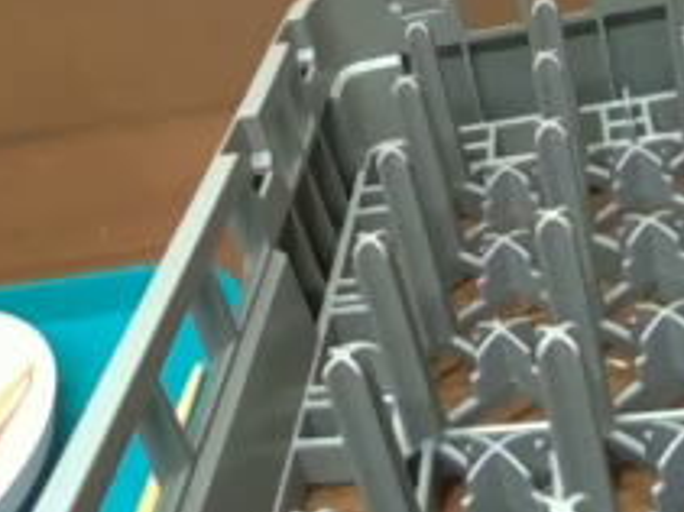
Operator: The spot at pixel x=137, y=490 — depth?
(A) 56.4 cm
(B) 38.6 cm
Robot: (B)
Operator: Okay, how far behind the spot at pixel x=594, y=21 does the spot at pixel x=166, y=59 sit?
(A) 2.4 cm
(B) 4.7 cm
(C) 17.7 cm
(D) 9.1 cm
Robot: (C)
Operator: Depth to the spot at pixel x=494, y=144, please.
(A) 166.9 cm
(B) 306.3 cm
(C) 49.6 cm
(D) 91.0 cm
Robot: (C)
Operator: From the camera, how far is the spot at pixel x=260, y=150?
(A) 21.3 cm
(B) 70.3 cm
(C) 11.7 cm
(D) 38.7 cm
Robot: (D)
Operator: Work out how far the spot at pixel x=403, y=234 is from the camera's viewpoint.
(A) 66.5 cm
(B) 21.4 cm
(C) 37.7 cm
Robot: (C)
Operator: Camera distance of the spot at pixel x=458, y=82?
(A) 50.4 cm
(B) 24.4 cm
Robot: (A)
